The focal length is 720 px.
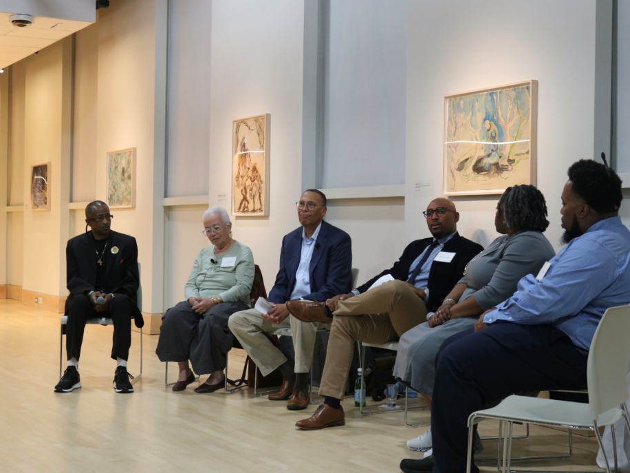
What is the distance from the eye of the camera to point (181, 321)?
5.33 m

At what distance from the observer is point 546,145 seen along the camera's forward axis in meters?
4.41

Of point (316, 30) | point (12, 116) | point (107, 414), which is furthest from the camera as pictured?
point (12, 116)

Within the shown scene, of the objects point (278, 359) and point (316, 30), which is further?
point (316, 30)

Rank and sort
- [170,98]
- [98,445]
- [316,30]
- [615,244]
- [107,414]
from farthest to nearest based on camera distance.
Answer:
[170,98], [316,30], [107,414], [98,445], [615,244]

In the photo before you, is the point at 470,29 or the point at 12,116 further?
the point at 12,116

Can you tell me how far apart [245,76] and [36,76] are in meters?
6.11

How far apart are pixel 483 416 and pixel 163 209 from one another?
6.68 metres

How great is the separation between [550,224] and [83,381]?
3.77m

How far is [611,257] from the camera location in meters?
2.91

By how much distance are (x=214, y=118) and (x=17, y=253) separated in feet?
23.2

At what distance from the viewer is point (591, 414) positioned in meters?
2.44

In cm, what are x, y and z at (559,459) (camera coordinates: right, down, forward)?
(123, 112, 360)

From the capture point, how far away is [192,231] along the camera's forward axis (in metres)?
8.31

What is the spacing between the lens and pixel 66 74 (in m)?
10.9

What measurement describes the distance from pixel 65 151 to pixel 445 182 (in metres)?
7.58

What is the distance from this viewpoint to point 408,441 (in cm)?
384

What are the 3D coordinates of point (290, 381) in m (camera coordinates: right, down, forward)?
(-0.18, 1.05, 5.20)

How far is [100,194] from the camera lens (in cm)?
1003

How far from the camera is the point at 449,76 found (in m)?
5.05

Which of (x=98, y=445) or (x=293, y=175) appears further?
(x=293, y=175)

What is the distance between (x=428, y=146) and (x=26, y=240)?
8714mm

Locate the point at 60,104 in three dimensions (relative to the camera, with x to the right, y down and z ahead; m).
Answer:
(-3.83, -1.97, 10.86)
